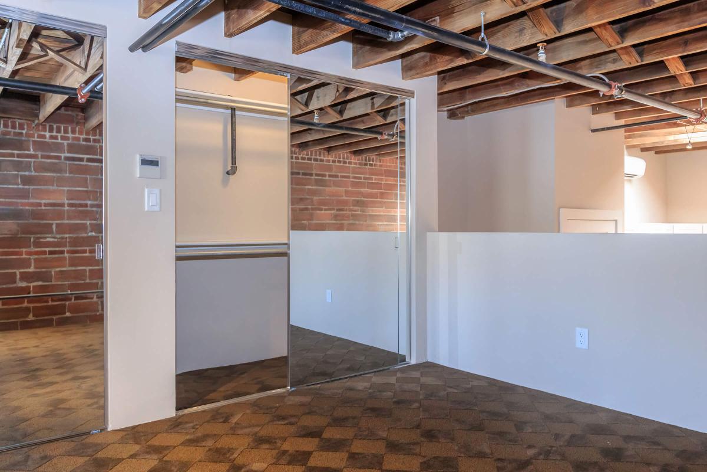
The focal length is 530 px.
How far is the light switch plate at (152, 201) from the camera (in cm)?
313.3
